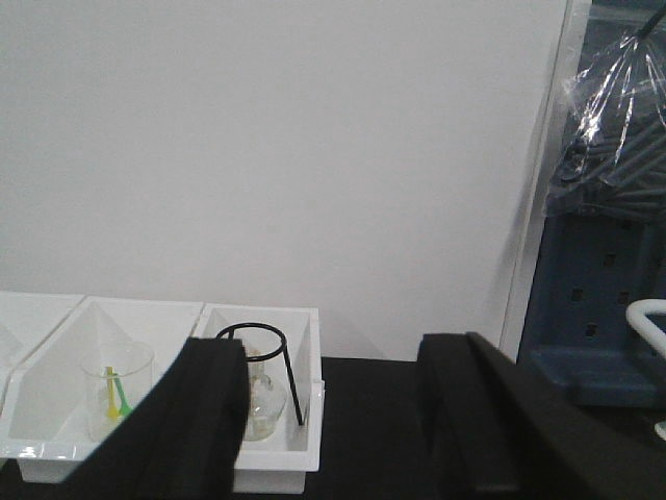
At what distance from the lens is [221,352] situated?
10.7cm

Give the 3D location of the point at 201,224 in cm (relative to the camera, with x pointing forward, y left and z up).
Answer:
(73.3, 18.8, 1.4)

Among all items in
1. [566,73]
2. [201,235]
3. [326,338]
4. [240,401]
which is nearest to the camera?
[240,401]

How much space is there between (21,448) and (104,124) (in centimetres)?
40.0

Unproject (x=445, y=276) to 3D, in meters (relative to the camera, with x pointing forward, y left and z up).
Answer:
(0.768, -0.168, -0.064)

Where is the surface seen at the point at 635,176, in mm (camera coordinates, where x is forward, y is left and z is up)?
(637, -371, 71)

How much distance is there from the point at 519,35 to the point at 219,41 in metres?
0.386

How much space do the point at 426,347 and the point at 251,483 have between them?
496mm

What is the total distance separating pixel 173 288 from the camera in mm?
762

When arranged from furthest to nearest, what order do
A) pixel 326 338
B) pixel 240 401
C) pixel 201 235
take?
pixel 326 338, pixel 201 235, pixel 240 401

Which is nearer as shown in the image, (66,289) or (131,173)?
(131,173)

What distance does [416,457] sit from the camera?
61.3 centimetres

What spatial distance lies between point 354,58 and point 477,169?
8.92 inches

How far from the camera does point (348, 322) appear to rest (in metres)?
0.787

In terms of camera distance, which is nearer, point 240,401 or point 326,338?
point 240,401

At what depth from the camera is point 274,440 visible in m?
0.616

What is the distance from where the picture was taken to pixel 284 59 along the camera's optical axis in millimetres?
668

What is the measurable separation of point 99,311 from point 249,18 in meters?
0.432

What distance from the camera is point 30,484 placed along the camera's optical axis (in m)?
0.529

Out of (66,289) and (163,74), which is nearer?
(163,74)

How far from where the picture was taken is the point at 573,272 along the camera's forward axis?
73.9 cm

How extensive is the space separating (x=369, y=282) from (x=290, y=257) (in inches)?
4.88

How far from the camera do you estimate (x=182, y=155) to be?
70.2cm
